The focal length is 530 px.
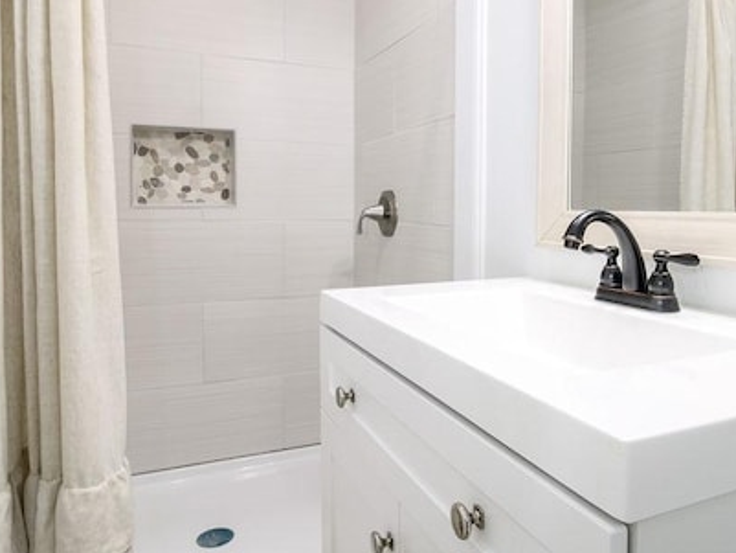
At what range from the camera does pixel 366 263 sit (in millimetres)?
1922

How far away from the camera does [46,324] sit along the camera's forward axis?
1.01 meters

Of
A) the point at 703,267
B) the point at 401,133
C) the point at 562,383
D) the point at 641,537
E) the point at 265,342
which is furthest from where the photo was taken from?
the point at 265,342

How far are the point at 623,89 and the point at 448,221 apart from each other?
558mm

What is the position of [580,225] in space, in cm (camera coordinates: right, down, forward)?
(31, -8, 76)

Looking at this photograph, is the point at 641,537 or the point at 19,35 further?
the point at 19,35

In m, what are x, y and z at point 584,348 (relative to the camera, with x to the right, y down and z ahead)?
(0.32, 0.10, 0.77)

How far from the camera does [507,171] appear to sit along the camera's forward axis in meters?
1.14

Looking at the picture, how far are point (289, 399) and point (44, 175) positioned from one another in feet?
4.03

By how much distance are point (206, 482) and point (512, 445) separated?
1.65 metres

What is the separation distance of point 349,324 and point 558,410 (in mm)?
436

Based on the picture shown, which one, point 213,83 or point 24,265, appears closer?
point 24,265

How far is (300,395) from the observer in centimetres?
201

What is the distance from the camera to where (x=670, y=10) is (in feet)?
2.65

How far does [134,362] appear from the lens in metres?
1.78

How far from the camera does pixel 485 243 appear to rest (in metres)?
1.22

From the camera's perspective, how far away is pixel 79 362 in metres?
0.99

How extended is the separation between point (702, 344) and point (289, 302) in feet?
4.90

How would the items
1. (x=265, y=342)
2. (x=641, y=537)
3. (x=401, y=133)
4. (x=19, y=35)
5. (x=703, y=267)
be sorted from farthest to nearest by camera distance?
1. (x=265, y=342)
2. (x=401, y=133)
3. (x=19, y=35)
4. (x=703, y=267)
5. (x=641, y=537)

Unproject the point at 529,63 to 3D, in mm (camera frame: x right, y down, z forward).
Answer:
(337, -443, 1058)

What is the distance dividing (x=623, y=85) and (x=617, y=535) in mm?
799

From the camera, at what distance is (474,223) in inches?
48.6

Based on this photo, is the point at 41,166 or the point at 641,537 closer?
the point at 641,537
